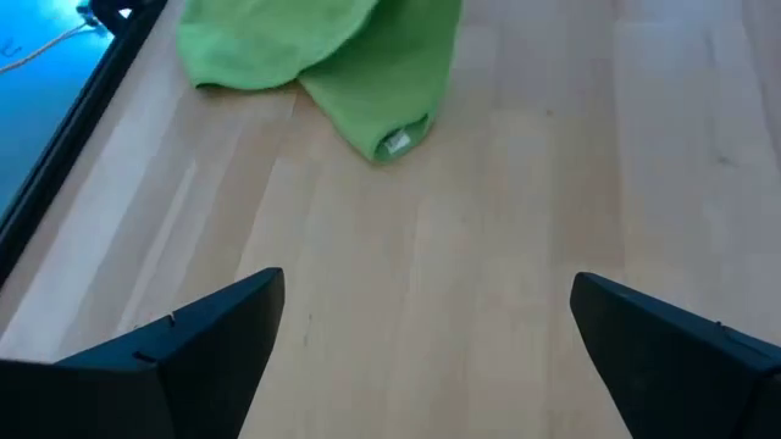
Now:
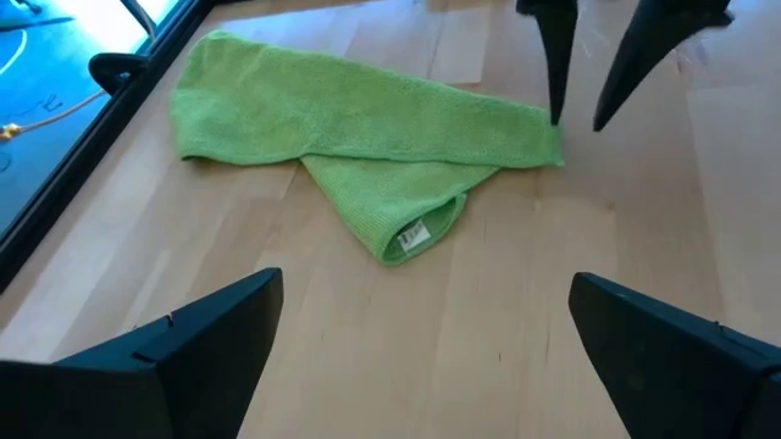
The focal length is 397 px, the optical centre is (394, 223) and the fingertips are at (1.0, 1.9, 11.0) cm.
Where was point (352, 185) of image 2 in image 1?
[345, 104]
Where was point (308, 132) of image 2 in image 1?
[305, 57]
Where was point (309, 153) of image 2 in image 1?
[308, 76]
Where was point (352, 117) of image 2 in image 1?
[342, 45]
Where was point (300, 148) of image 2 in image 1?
[299, 71]
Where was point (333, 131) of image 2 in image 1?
[327, 54]
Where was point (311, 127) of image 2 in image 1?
[307, 52]
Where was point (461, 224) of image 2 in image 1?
[434, 128]
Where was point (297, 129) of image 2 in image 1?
[295, 56]
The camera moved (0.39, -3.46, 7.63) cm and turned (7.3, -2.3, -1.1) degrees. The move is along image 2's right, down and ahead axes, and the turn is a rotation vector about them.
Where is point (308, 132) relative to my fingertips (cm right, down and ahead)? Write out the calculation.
Match in image 1: (305, 57)
Lens distortion: small
With the camera's turn undone = (305, 57) rotated by (-7.3, 2.3, 1.1) degrees = (328, 113)
Parallax in x = 328 − 308 = 20 px
Pixels from centre = 328 − 394 = -66 px
Depth = (focal length × move right − pixels from centre × move ahead) / parallax = (397 × 0.39 − (-66) × 7.63) / 20 = (154.83 − (-503.58)) / 20 = 658.41 / 20 = 32.9 cm
Right of the camera = (x − centre x) × depth / focal length = (308 − 394) × 32.9 / 397 = -7.1 cm
Down from the camera = (y − centre y) × depth / focal length = (132 − 223) × 32.9 / 397 = -7.5 cm
From the fingertips = (right, down, depth) − fingertips = (-7.1, -7.5, 32.9) − (1.0, 1.9, 11.0) = (-8.1, -9.4, 21.9) cm
Is that point where the fingertips would close? no
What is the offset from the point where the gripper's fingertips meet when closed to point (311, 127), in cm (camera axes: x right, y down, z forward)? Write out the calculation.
Match in image 1: (307, 52)
Lens distortion: small
With the camera's turn undone = (307, 52) rotated by (-7.3, 2.3, 1.1) degrees = (330, 109)
Parallax in x = 330 − 311 = 19 px
Pixels from centre = 330 − 394 = -64 px
Depth = (focal length × move right − pixels from centre × move ahead) / parallax = (397 × 0.39 − (-64) × 7.63) / 19 = (154.83 − (-488.32)) / 19 = 643.15 / 19 = 33.9 cm
Right of the camera = (x − centre x) × depth / focal length = (311 − 394) × 33.9 / 397 = -7.1 cm
Down from the camera = (y − centre y) × depth / focal length = (127 − 223) × 33.9 / 397 = -8.2 cm
From the fingertips = (right, down, depth) − fingertips = (-7.1, -8.2, 33.9) − (1.0, 1.9, 11.0) = (-8.1, -10.1, 22.9) cm
Is that point where the fingertips would close? no
